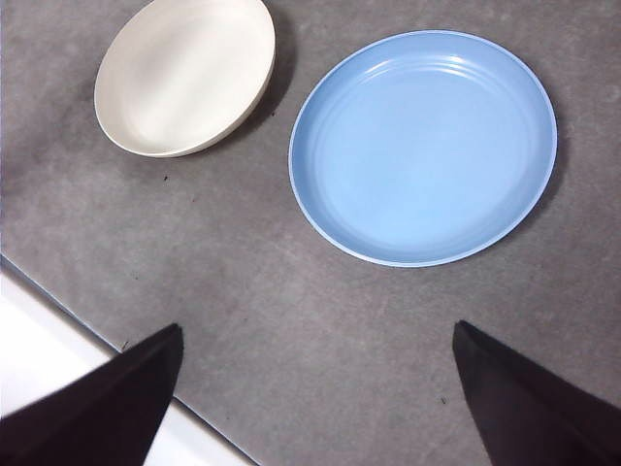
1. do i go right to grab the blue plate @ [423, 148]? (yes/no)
Yes.
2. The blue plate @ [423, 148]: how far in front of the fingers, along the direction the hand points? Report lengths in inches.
10in.
